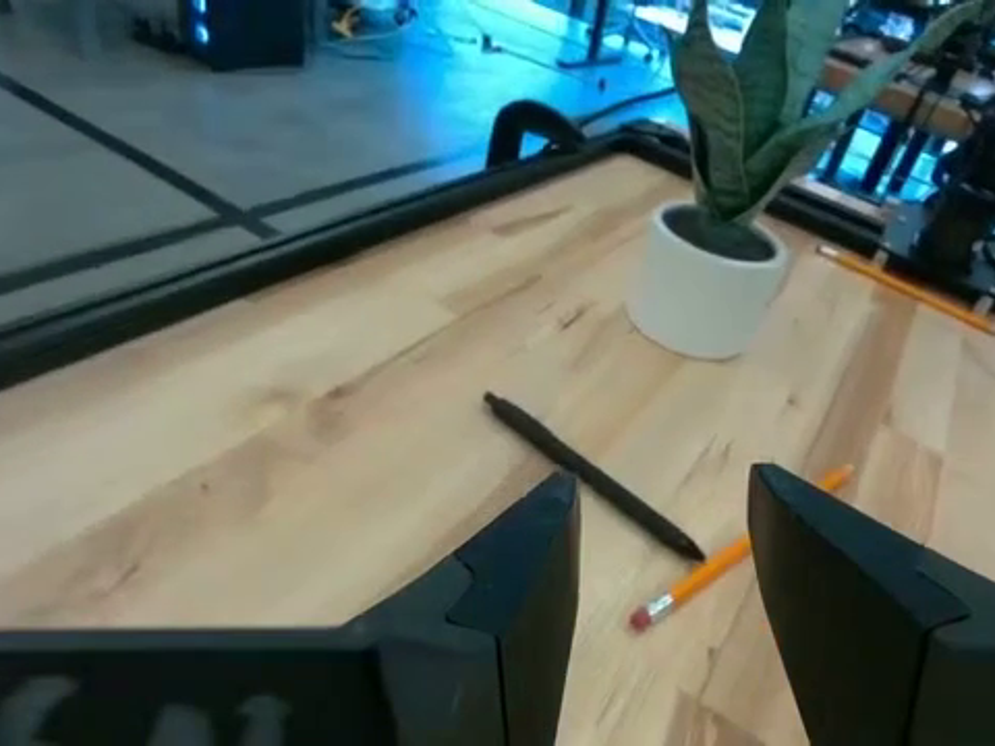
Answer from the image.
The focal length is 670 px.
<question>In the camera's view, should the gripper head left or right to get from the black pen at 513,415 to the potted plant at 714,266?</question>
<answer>right</answer>
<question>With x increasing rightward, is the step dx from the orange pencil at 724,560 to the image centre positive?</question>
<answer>no</answer>
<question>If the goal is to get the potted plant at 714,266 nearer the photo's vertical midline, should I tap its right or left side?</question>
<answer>right</answer>
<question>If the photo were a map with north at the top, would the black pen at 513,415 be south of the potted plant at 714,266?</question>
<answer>yes</answer>
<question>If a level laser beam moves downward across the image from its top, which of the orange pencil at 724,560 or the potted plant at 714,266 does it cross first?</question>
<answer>the potted plant</answer>
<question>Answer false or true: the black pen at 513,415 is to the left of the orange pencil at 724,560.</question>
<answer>true</answer>
